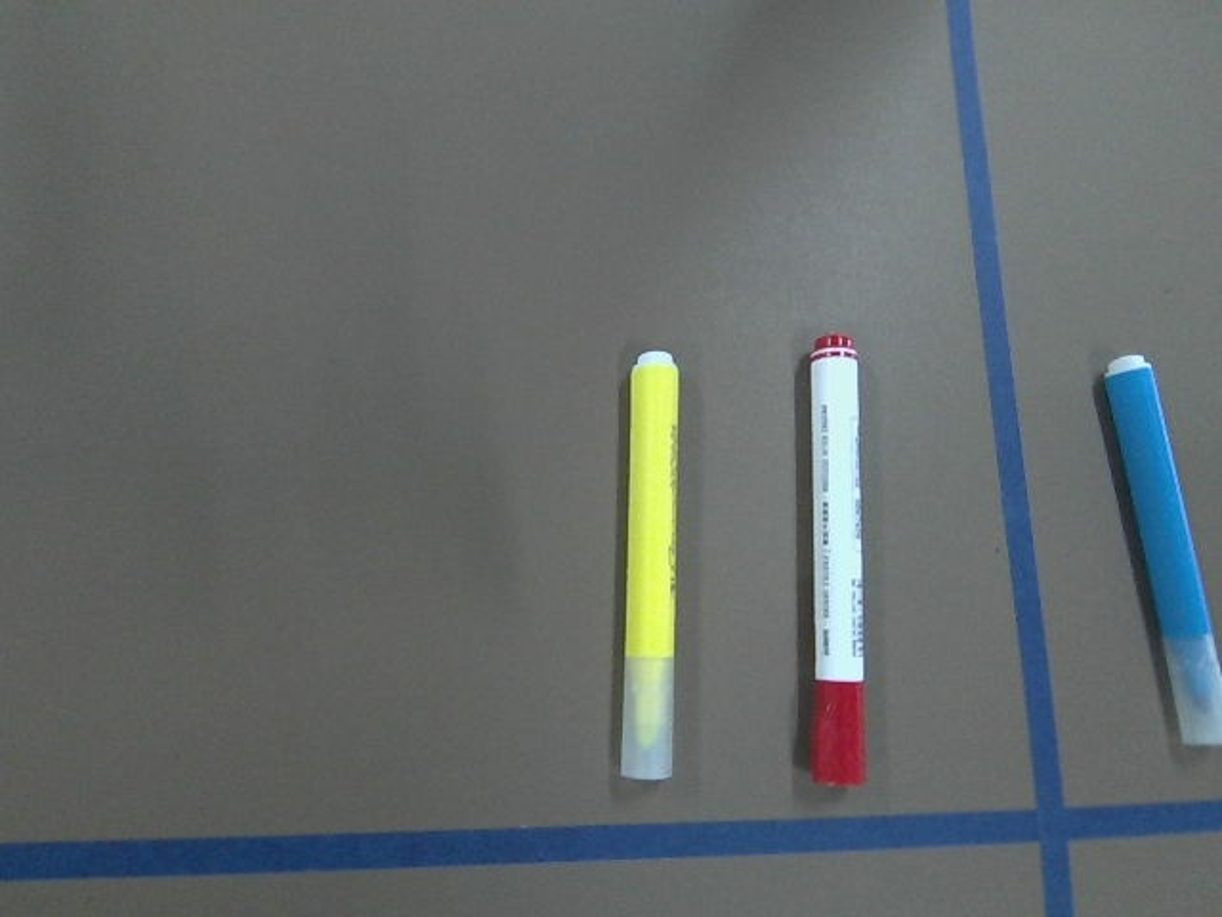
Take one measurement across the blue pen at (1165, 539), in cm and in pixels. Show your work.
Physical span ≈ 13.7 cm
Endpoints: (1126, 355), (1209, 746)
Apparent span = sqrt((1209 - 1126)^2 + (746 - 355)^2) = 400 px
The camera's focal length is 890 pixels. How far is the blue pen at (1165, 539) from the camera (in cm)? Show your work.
Distance = focal length * physical span / apparent span = 890 * 13.7 / 400 = 30.5 cm
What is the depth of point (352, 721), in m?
0.268
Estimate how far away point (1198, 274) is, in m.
0.341
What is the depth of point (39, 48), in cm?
29.7
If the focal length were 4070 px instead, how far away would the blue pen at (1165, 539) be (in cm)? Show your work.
Distance = focal length * physical span / apparent span = 4070 * 13.7 / 400 = 139.4 cm
